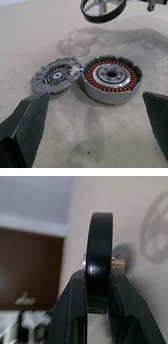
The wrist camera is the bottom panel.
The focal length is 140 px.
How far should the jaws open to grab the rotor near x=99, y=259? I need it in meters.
0.015 m
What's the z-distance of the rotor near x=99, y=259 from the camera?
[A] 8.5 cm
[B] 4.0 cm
[A]
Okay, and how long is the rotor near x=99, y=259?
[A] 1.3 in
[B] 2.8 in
[B]
